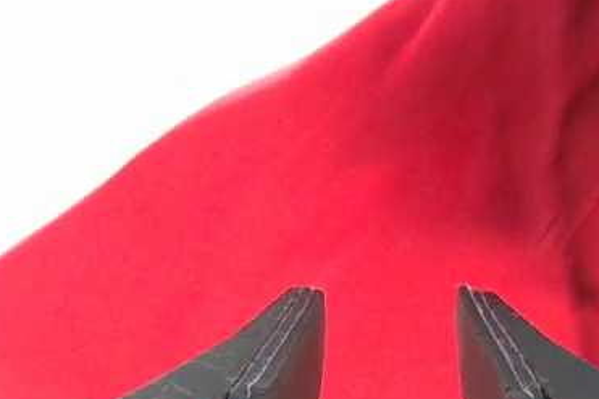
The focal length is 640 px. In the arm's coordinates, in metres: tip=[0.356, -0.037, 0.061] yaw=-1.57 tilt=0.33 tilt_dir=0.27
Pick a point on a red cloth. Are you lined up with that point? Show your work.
Red cloth: at (491, 152)
Where the gripper would land: (396, 186)
Gap right in the picture ≈ 0.027 m
Gap up in the picture ≈ 0.012 m
Picture right, in the arm's axes = (cos(yaw), sin(yaw)) = (cos(-1.57), sin(-1.57)) = (0.001, -1.000)
Picture up, in the arm's axes = (-sin(yaw), cos(yaw)) = (1.000, 0.001)
Move = gap right × picture right + gap up × picture up = 0.027 × (0.001, -1.000) + 0.012 × (1.000, 0.001) = (0.012, -0.027) m
Target = tip + move = (0.356, -0.037) + (0.012, -0.027) = (0.368, -0.064) m
Length of the move = √(0.012² + (-0.027)²) = 0.030 m
Lined up (within 0.02 m)? 0.030 ≥ 0.02, so no
